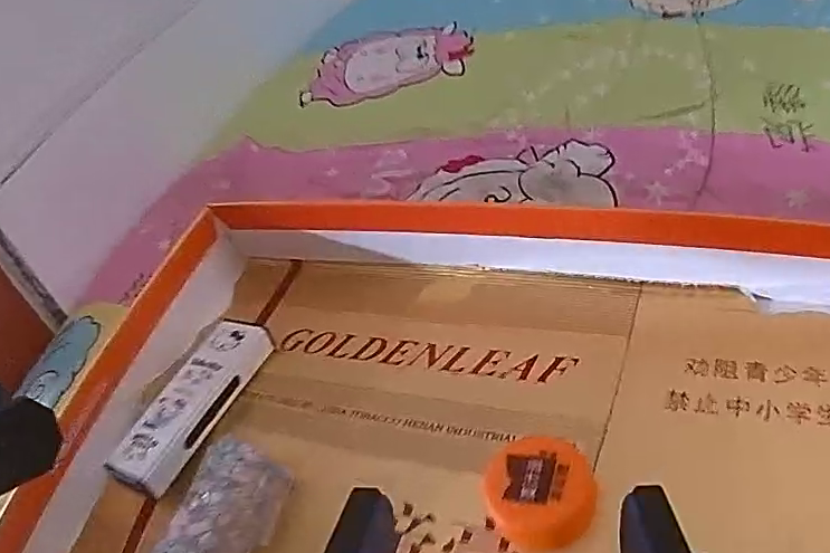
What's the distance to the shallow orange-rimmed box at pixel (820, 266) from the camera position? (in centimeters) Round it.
It's about 21 cm away.
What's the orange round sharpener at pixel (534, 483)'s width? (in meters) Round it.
Maybe 0.03 m.
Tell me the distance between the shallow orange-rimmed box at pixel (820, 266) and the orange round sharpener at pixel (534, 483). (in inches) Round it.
Straight line: 5 in.
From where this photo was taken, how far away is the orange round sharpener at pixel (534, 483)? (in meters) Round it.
0.18 m or so.
